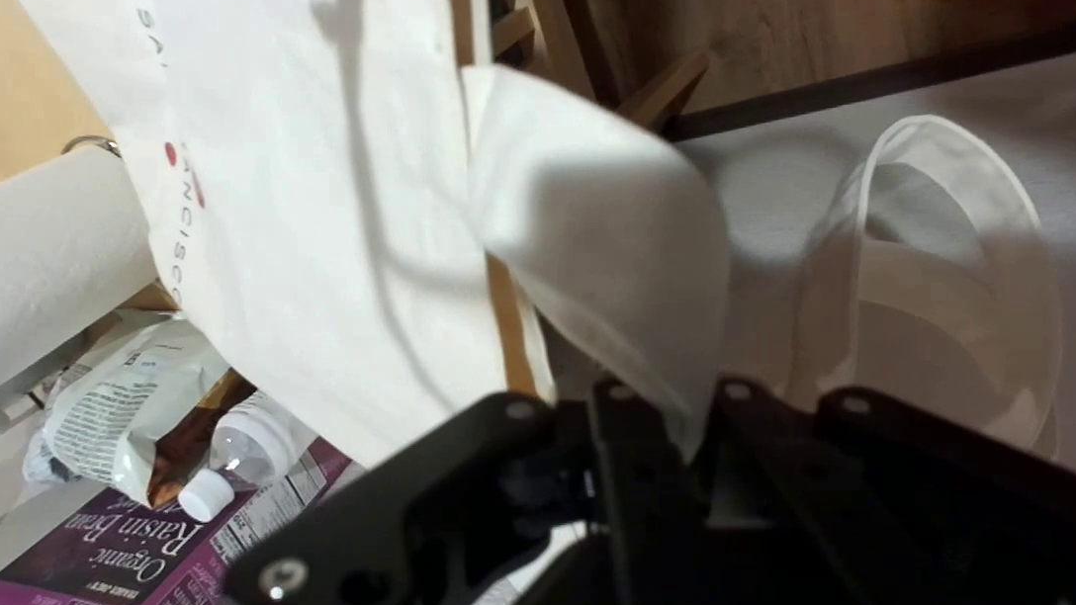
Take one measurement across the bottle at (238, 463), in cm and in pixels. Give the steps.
Physical span ≈ 5.2 cm
Opposite edges: (211, 443), (267, 484)
Apparent span = √((267 − 211)² + (484 − 443)²) = 69 px
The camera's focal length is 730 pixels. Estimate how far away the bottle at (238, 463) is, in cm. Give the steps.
Distance = focal length × physical span / apparent span = 730 × 5.2 / 69 = 55.0 cm
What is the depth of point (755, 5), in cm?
111.0
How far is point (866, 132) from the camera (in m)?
0.918
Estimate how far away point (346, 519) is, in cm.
9.5
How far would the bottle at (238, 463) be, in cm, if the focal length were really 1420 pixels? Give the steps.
Distance = focal length × physical span / apparent span = 1420 × 5.2 / 69 = 107.0 cm
